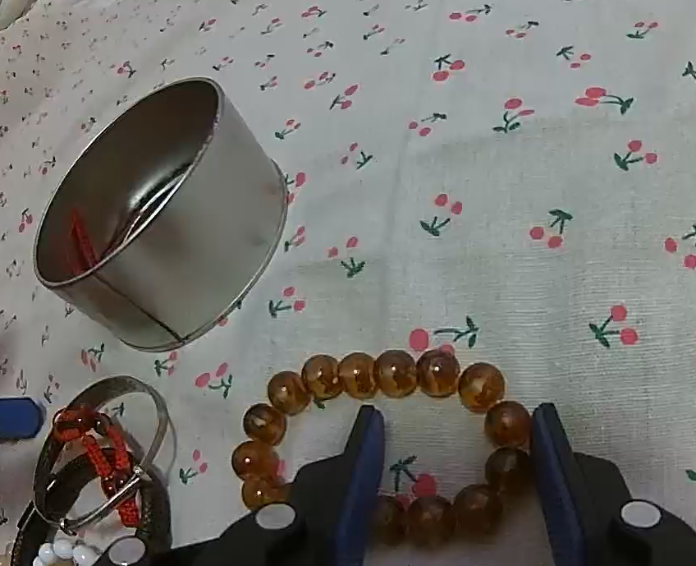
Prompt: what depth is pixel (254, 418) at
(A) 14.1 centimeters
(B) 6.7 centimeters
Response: (A)

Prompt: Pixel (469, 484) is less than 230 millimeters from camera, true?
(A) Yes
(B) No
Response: (A)

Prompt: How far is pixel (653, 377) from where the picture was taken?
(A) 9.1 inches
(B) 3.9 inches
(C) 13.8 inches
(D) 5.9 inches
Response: (B)

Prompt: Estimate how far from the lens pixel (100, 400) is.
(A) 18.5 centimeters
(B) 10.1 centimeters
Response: (A)

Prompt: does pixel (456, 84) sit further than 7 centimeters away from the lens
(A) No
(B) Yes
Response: (B)

